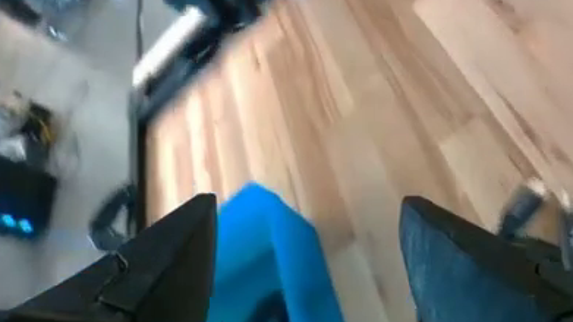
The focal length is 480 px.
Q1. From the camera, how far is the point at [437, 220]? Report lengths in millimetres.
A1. about 94 mm

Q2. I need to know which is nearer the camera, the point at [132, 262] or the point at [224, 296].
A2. the point at [132, 262]

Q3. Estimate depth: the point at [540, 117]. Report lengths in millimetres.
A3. about 308 mm

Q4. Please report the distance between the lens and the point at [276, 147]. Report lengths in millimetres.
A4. about 489 mm

